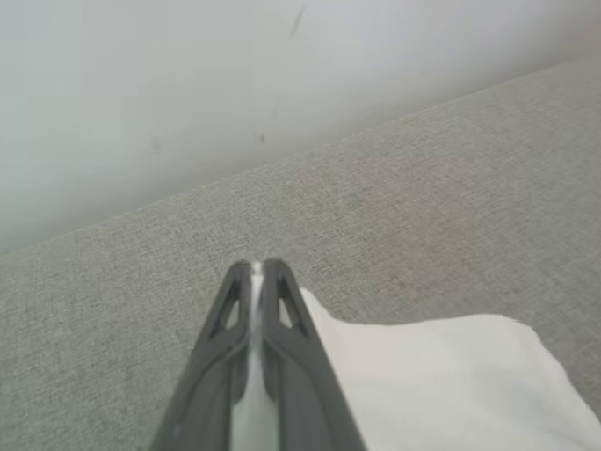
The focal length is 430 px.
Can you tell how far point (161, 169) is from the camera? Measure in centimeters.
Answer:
34.7 centimeters
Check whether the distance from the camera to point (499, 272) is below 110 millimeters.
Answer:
nope
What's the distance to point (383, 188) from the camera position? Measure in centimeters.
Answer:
21.9 centimeters
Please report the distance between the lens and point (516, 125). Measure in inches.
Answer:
10.4 inches
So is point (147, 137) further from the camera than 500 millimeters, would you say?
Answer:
nope
